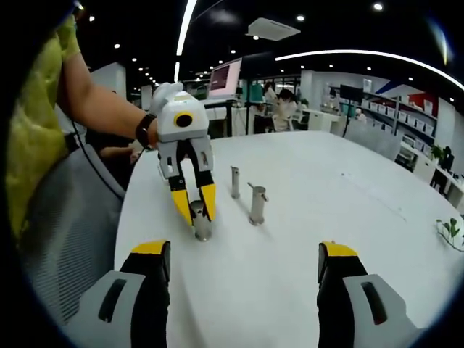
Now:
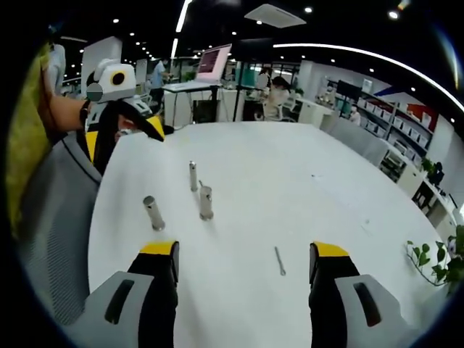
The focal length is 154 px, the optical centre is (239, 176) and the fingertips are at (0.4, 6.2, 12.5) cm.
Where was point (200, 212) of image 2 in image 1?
[249, 217]
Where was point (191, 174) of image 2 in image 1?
[234, 179]
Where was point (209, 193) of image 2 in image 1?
[263, 192]
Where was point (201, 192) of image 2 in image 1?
[254, 193]
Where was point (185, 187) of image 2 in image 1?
[224, 194]
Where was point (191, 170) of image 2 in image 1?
[233, 174]
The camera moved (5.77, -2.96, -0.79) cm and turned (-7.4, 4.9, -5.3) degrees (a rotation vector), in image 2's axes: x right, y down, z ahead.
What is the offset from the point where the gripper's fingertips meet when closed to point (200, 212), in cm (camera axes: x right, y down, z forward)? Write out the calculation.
Match in image 1: (249, 217)
Lens distortion: small
With the camera's turn undone = (249, 217) rotated by (7.4, -4.9, 5.3) degrees = (233, 196)
Shift in x = 233 - 200 = 33 px
Pixels from centre = 233 - 239 = -6 px
Depth = (focal length * move right - pixels from centre * move ahead) / shift = (154 * 5.77 - (-6) * (-0.79)) / 33 = (888.58 - 4.74) / 33 = 883.84 / 33 = 26.8 cm
Right of the camera ~ -7.1 cm
Down from the camera ~ 6.5 cm
From the fingertips = (right, down, depth) - fingertips = (-7.1, 6.5, 26.8) - (0.4, 6.2, 12.5) = (-7.5, 0.3, 14.3) cm
Is that point where the fingertips would close? no
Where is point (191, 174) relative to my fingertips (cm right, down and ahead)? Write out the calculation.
Match in image 1: (234, 179)
Lens distortion: small
With the camera's turn undone = (234, 179) rotated by (7.4, -4.9, 5.3) degrees = (221, 158)
Shift in x = 221 - 191 = 30 px
Pixels from centre = 221 - 239 = -18 px
Depth = (focal length * move right - pixels from centre * move ahead) / shift = (154 * 5.77 - (-18) * (-0.79)) / 30 = (888.58 - 14.22) / 30 = 874.36 / 30 = 29.1 cm
Right of the camera ~ -9.3 cm
Down from the camera ~ -0.5 cm
From the fingertips = (right, down, depth) - fingertips = (-9.3, -0.5, 29.1) - (0.4, 6.2, 12.5) = (-9.7, -6.7, 16.6) cm
Is that point where the fingertips would close? no
